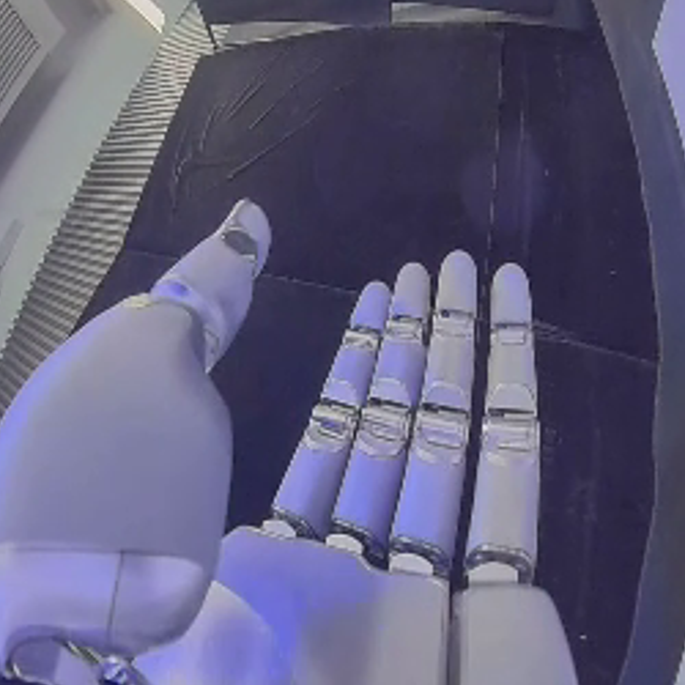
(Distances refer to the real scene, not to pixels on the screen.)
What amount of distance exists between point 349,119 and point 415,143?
0.647 ft

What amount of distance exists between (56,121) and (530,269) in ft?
6.626

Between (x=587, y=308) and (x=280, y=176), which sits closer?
(x=587, y=308)

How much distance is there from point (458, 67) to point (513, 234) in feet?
1.550

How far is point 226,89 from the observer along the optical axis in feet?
3.726

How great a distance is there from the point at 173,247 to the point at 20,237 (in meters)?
0.948

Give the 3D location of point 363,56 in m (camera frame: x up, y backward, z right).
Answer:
(0.691, -1.018, 0.092)

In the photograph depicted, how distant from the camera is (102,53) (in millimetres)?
1481

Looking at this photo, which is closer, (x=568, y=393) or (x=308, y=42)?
(x=568, y=393)

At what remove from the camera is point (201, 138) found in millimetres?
1071

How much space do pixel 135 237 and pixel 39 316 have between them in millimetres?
444

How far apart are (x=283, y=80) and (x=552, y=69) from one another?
0.799 m

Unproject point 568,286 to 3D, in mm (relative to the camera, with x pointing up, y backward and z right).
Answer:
(80, -668, 442)

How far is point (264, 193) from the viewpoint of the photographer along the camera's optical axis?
907 millimetres

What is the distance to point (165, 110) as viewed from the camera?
121.9 cm

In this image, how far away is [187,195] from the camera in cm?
98.8

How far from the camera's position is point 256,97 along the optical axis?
106.9 cm

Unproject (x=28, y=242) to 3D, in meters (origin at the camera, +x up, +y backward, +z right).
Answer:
(0.328, -1.139, -1.270)

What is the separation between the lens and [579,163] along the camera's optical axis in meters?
0.746

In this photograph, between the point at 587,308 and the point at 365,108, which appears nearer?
the point at 587,308

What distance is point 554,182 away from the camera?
2.408 feet
